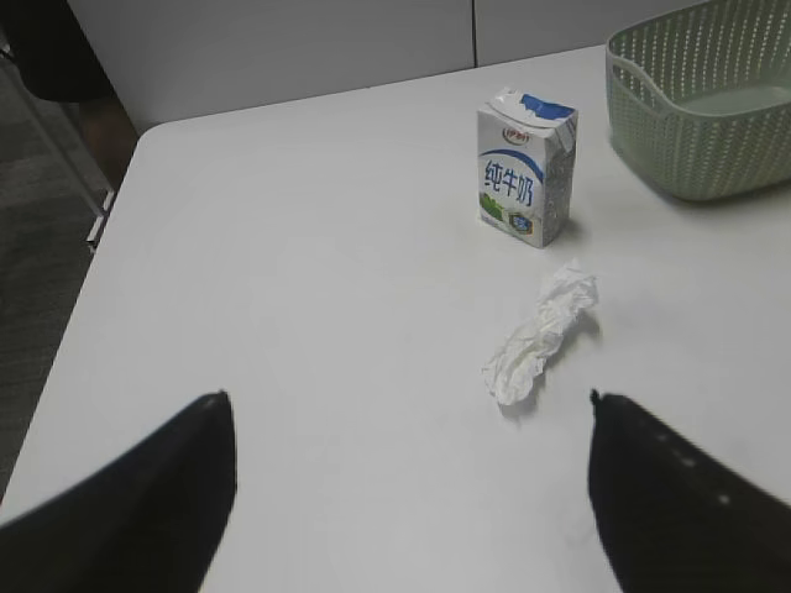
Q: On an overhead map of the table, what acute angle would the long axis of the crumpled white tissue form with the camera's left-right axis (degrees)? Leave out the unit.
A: 48
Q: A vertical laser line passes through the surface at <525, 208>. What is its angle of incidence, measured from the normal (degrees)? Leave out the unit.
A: 88
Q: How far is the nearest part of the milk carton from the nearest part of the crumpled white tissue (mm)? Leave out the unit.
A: 45
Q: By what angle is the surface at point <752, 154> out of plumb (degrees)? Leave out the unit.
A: 5
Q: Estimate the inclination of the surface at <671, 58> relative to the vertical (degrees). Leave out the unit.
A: 9
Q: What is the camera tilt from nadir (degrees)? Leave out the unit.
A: 43
